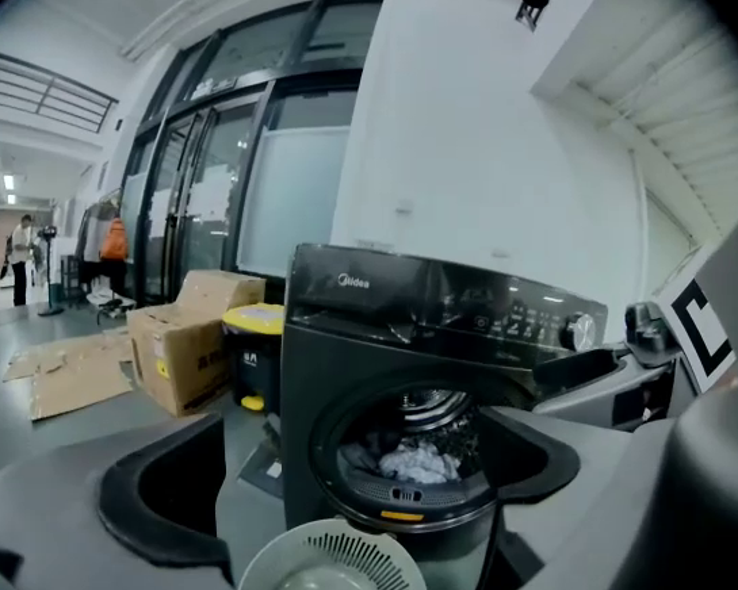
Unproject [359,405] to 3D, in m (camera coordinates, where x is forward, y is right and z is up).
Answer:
(0.311, -0.014, -0.183)

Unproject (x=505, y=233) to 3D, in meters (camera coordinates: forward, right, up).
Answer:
(1.043, 0.772, 0.357)

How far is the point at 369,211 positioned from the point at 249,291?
85.4 cm

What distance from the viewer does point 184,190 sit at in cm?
146.4

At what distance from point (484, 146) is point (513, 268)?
73.5 centimetres

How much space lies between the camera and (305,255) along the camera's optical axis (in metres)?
0.301

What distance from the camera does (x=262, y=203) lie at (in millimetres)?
1484

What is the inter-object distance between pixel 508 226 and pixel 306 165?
144.6cm

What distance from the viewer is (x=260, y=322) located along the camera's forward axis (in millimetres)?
828

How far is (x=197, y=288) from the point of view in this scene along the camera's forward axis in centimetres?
103.6

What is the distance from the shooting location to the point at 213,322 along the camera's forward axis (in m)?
0.878

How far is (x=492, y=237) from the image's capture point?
3.454 ft

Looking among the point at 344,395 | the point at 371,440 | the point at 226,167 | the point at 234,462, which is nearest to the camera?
the point at 344,395

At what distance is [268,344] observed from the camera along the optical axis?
0.835 m

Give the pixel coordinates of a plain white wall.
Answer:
(486, 131)

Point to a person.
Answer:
(20,246)

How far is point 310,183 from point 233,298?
39.63 inches

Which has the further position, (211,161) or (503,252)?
(211,161)

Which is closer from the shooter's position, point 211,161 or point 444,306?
point 444,306
